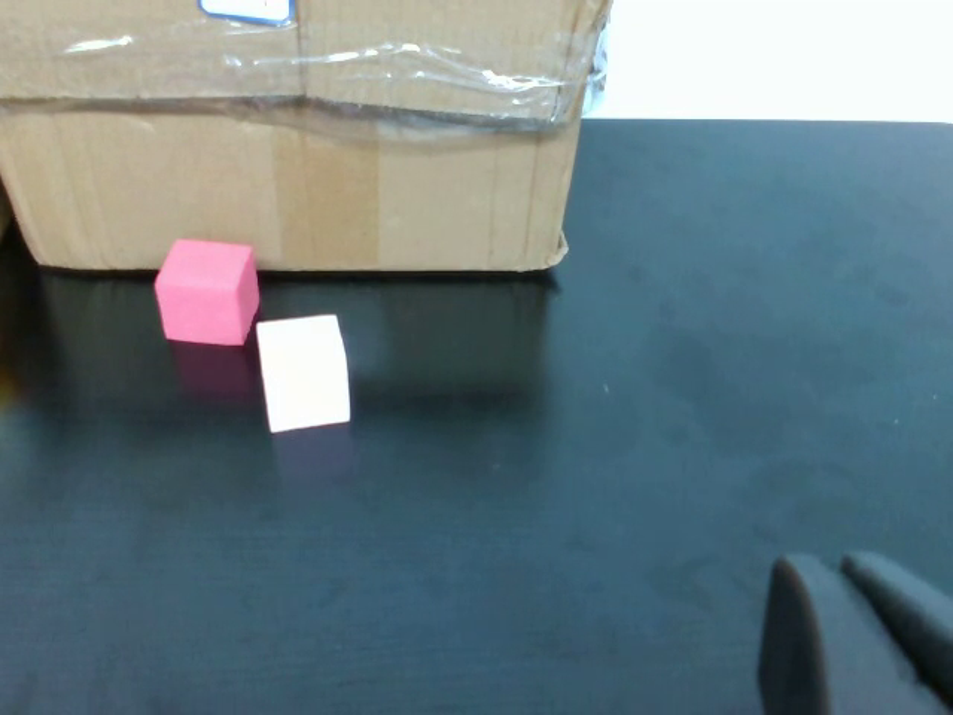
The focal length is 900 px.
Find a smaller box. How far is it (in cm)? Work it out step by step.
Position in the image: (206, 283)
Edge pixels: (155, 288), (258, 297)
Apparent size = √((258 − 155)² + (297 − 288)²) = 103 px
Real size ≈ 5.3 cm
Depth = focal length × real size ÷ apparent size = 900 × 5.3 ÷ 103 = 46.3 cm
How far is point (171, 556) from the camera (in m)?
0.36
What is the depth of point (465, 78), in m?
0.42
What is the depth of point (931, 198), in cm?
61.9
